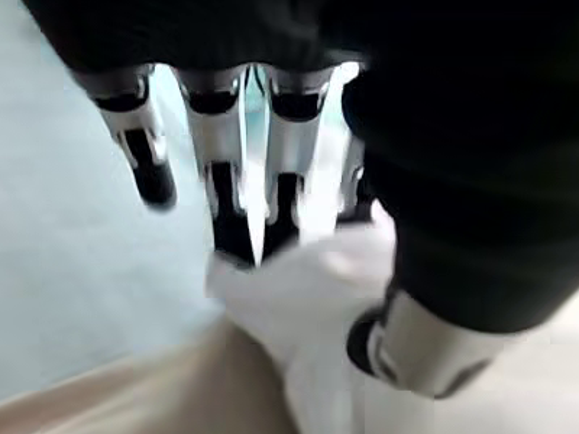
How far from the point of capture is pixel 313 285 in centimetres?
14.5

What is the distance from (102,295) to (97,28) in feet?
2.535

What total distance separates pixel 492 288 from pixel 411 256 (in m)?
0.013

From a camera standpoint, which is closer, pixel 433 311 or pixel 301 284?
pixel 433 311

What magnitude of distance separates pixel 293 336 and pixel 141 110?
0.276 feet

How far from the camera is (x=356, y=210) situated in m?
0.215

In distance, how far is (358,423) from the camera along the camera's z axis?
12.3cm

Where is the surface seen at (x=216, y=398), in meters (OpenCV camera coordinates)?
(-0.027, 0.066, 0.154)

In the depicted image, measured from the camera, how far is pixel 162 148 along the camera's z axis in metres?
0.153

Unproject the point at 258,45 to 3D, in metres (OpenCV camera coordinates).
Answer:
(-0.006, -0.030, 0.080)

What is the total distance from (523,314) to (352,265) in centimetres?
6.9

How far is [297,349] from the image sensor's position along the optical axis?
13.9 cm

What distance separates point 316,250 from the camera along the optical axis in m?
0.154

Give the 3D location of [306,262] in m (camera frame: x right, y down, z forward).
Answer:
(0.005, 0.016, 0.151)

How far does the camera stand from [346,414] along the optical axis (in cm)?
12.5

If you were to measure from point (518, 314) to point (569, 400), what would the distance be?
3.67 inches

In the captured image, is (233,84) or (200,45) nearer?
(200,45)

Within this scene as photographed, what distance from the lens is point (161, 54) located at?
3.23 inches

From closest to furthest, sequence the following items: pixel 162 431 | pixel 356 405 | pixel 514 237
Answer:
pixel 514 237, pixel 356 405, pixel 162 431

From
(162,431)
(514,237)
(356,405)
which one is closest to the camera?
(514,237)

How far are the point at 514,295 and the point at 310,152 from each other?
0.316 feet

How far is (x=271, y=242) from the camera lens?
0.186 m

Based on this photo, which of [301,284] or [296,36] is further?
[301,284]
